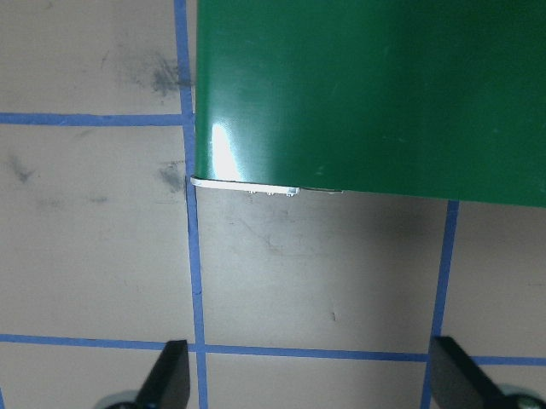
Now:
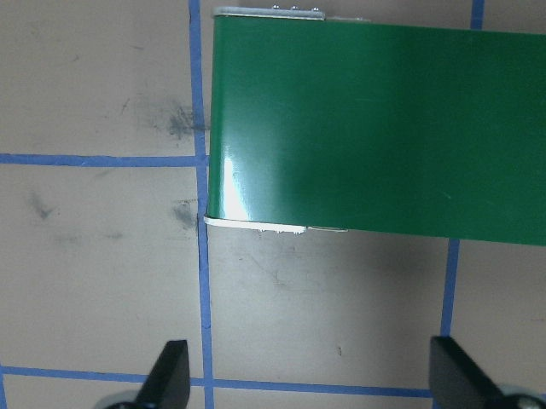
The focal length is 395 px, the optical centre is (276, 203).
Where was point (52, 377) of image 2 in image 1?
[41, 344]
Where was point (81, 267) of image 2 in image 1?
[65, 233]
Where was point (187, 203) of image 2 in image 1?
[174, 164]
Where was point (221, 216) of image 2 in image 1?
[209, 177]
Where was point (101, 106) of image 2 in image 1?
[79, 60]
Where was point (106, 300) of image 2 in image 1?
[93, 266]
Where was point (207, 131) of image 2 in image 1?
[193, 87]
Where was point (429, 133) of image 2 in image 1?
[432, 86]
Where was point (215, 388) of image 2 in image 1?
[207, 354]
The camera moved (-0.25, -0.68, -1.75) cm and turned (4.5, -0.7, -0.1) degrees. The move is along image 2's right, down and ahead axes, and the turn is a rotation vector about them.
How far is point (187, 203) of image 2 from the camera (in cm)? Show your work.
Same point in image 1: (174, 164)
Lens distortion: small
Without the rotation = (174, 164) rotated by (-4.5, 0.7, 0.1) degrees = (180, 195)
Parallax in y = 195 - 203 = -8 px, too small to triangulate
Estimated depth ≈ 38.6 cm
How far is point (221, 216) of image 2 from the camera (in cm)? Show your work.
Same point in image 1: (209, 177)
Lens distortion: small
Without the rotation = (209, 177) rotated by (-4.5, 0.7, 0.1) degrees = (214, 208)
Parallax in y = 208 - 216 = -8 px, too small to triangulate
Estimated depth ≈ 30.7 cm
